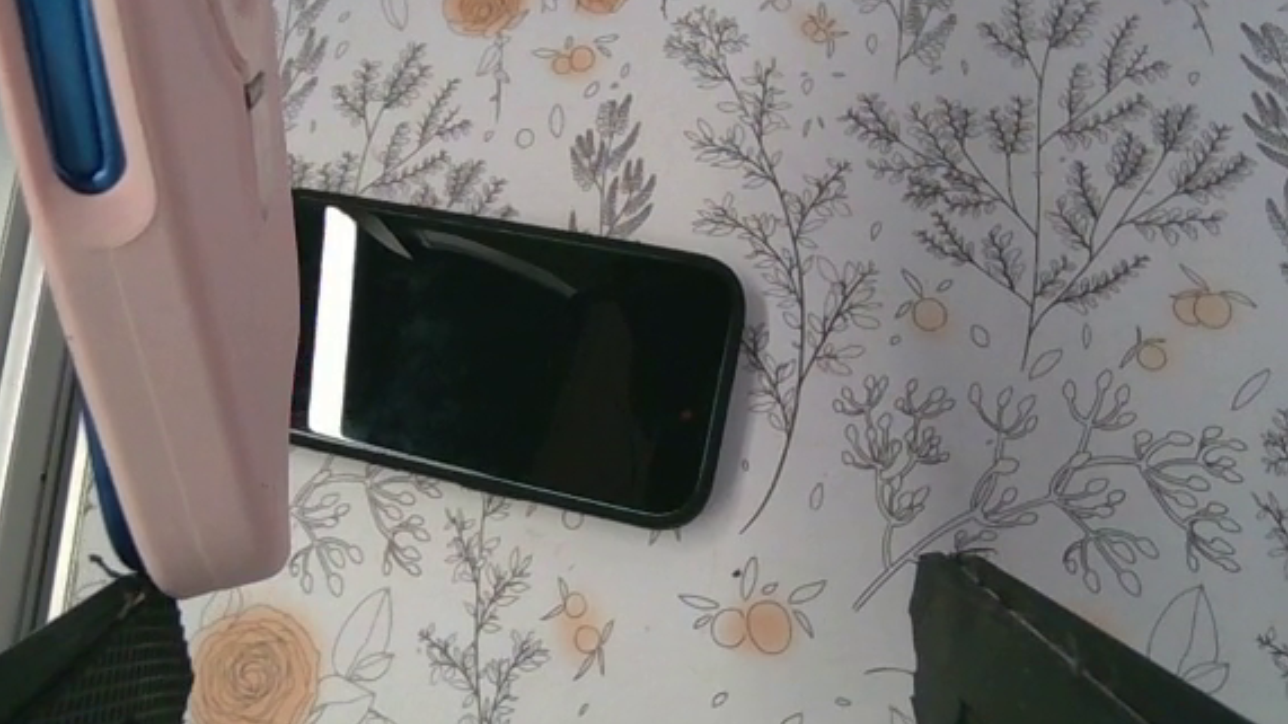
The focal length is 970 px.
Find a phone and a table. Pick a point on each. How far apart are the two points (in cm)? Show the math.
Phone: pixel (526, 359), depth ≈ 27.0 cm
Table: pixel (1045, 179), depth ≈ 26.8 cm
Offset in the image plane ≈ 15.3 cm
Depth offset = 27.0 − 26.8 = 0.2 cm
Total distance = √(offset in the image plane² + depth offset²) = √(15.3² + 0.2²) = 15.3 cm
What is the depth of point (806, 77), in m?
0.292
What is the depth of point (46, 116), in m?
0.069
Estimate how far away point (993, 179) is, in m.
0.271
